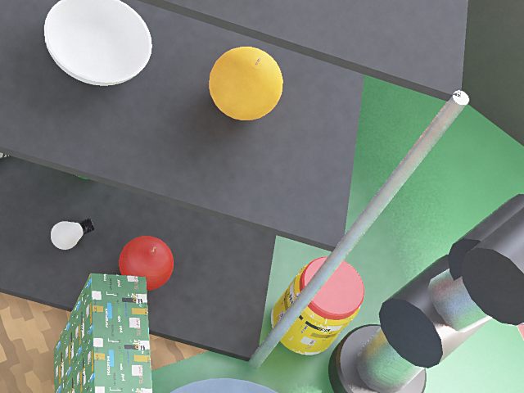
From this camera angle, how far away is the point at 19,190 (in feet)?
5.759

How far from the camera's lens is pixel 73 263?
172.9 cm

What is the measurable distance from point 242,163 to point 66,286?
12.56 inches

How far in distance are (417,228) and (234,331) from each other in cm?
32.9

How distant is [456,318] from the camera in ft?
5.122

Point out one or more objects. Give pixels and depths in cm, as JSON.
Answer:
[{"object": "bulb", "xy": [70, 232], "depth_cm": 171.0}]

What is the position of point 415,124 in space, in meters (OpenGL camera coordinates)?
(0.218, 0.102, -2.027)

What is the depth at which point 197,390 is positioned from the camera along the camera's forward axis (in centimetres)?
168.5

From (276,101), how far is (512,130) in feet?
2.119

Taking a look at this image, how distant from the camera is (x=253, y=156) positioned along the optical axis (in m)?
1.530

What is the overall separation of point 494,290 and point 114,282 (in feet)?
1.310

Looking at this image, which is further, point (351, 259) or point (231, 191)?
point (351, 259)

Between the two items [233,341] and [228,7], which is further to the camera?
[233,341]

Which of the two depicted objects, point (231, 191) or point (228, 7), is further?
point (231, 191)

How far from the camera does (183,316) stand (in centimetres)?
174.1

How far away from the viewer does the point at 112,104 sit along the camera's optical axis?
150.6 cm

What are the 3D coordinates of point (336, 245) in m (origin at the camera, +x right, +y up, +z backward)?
(0.079, -0.051, -1.505)

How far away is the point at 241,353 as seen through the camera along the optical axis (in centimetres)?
174.0
